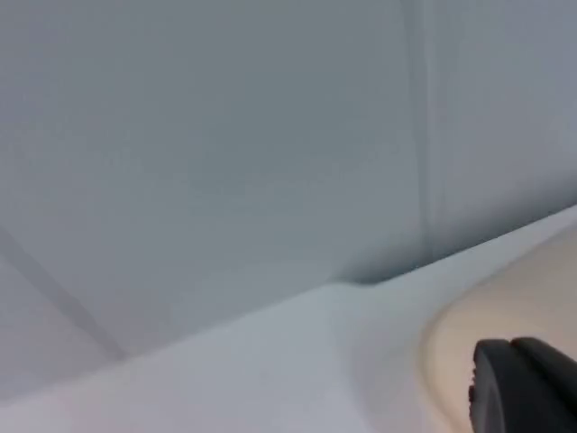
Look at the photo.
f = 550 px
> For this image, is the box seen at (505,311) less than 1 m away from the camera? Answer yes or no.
Yes.
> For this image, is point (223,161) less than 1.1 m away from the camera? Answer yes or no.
Yes.
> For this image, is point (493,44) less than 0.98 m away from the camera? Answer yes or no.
Yes.
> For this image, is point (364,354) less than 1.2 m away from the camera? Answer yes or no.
Yes.
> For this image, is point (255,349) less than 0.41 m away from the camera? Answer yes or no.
No.
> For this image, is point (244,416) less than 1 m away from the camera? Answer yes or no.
Yes.
